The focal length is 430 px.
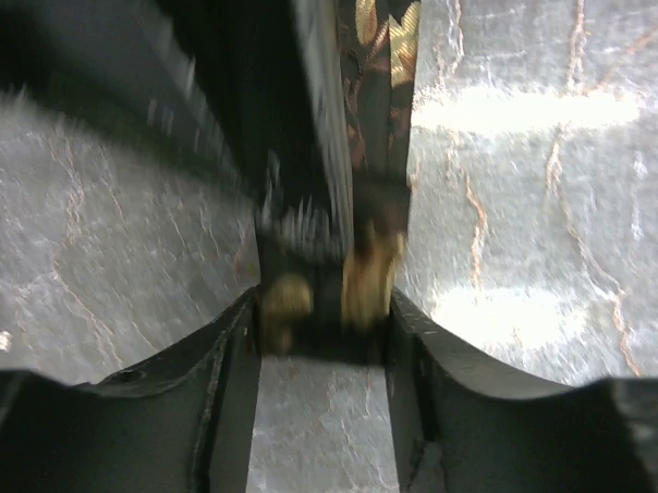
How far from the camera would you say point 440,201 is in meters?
0.152

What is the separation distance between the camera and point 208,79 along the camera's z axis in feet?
0.250

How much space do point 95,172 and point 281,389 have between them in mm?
109

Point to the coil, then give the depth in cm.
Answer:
[355, 284], 12.7 cm

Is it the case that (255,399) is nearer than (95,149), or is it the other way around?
(255,399)

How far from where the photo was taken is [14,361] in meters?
0.173

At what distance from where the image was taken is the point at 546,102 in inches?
5.69

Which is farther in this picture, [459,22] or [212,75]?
[459,22]

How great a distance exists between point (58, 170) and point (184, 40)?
120 millimetres

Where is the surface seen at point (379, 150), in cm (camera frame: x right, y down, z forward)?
(1.7, -3.2, 14.3)

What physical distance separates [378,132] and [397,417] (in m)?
0.088

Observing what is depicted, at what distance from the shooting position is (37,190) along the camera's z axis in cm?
16.2

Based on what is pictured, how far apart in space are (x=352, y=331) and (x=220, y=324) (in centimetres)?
4.3

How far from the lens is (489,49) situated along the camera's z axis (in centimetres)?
14.3

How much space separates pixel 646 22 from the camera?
13.9 centimetres

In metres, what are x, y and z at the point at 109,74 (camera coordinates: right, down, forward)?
(-0.040, -0.032, 0.078)

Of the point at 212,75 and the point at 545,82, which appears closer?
the point at 212,75

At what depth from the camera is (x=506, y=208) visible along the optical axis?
151 millimetres
